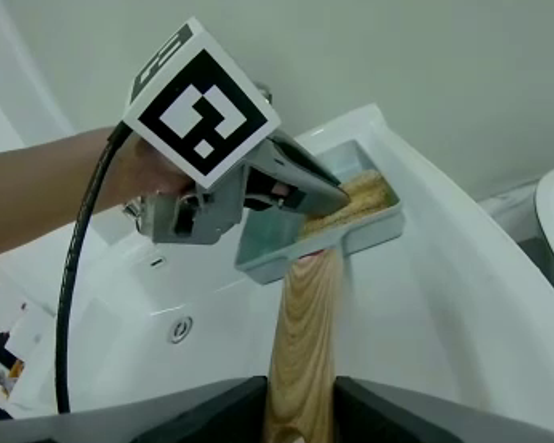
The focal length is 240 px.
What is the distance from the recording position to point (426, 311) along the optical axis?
13.4cm

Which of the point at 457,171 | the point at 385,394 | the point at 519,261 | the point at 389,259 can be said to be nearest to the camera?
the point at 385,394

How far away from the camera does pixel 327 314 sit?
122 millimetres

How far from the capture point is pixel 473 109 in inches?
18.34

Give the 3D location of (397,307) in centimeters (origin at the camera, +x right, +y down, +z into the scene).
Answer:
(8.6, 6.0, 15.1)

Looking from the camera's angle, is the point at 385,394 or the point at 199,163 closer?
the point at 385,394

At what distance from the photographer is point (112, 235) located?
2.244 ft

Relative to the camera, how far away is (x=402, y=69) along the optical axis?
1.519 feet

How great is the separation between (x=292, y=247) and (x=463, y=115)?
581mm

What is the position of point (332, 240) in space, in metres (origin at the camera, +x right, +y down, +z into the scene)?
(0.049, 0.017, 0.211)

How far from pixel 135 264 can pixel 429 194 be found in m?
0.60

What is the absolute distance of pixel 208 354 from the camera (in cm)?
38.5

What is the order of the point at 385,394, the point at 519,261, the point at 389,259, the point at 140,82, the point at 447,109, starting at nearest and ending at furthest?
the point at 385,394, the point at 519,261, the point at 140,82, the point at 389,259, the point at 447,109

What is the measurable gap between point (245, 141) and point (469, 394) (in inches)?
7.17

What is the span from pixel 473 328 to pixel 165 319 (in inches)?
24.19

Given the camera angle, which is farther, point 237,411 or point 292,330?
point 292,330

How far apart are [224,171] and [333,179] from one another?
0.13m

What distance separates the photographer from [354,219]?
0.696 ft

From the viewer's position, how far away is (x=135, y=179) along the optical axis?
0.18m

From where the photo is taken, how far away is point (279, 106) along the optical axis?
1.813 feet

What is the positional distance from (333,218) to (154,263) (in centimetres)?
44.4

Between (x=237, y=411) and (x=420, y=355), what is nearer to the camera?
(x=237, y=411)

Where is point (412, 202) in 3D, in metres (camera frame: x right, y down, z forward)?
(0.128, -0.021, 0.212)
